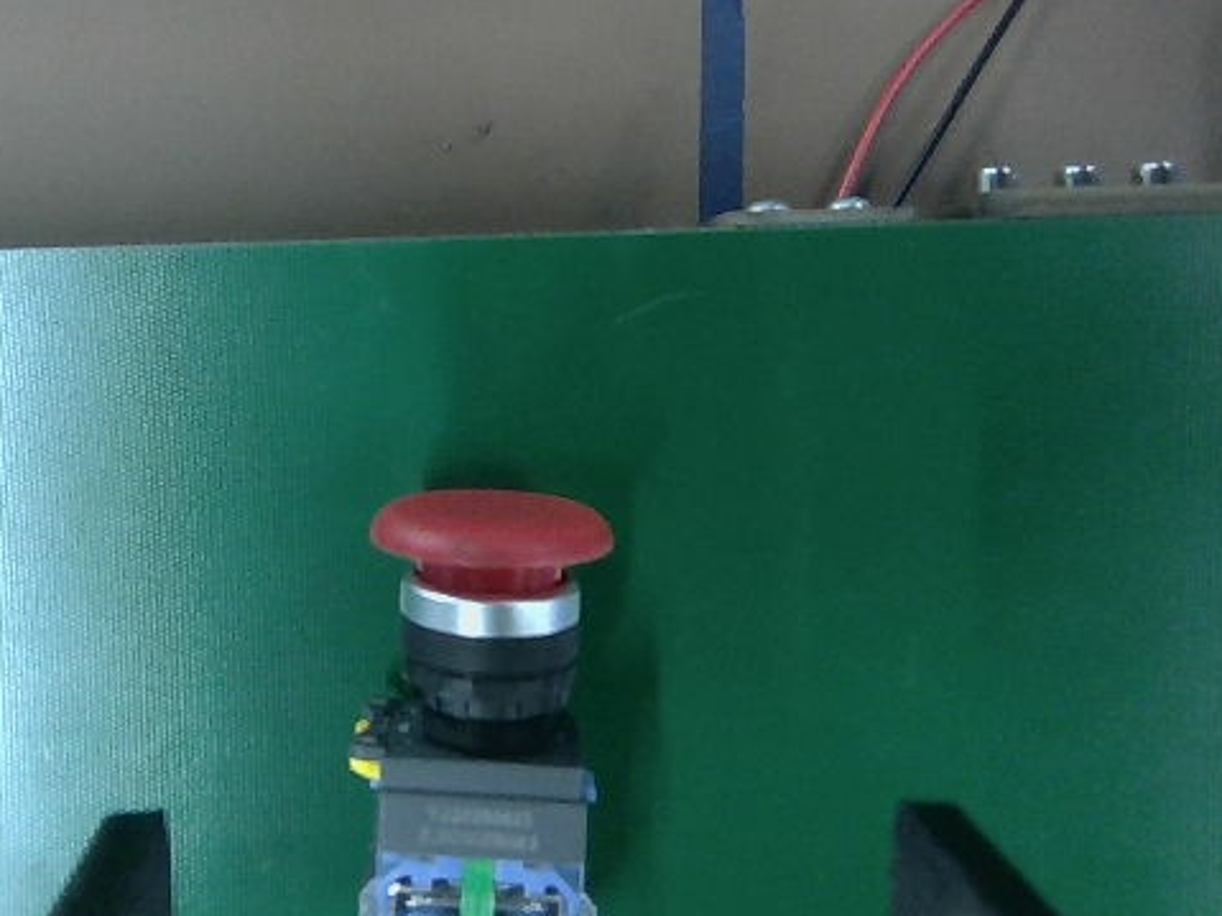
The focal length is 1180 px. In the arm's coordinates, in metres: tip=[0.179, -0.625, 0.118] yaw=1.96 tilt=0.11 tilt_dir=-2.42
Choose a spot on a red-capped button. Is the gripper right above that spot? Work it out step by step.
Red-capped button: pixel (478, 544)
Where the gripper would land: (520, 781)
Error right in the image ≈ -0.006 m
Error up in the image ≈ 0.037 m
Image right, in the arm's axes = (cos(yaw), sin(yaw)) = (cos(1.96), sin(1.96)) = (-0.379, 0.925)
Image up, in the arm's axes = (-sin(yaw), cos(yaw)) = (-0.925, -0.379)
Move = error right · image right + error up · image up = -0.006 · (-0.379, 0.925) + 0.037 · (-0.925, -0.379) = (-0.032, -0.020) m
Target = tip + move = (0.179, -0.625) + (-0.032, -0.020) = (0.147, -0.645) m
Length of the move = √((-0.032)² + (-0.020)²) = 0.038 m
Lined up (within 0.02 m)? 0.038 ≥ 0.02, so no
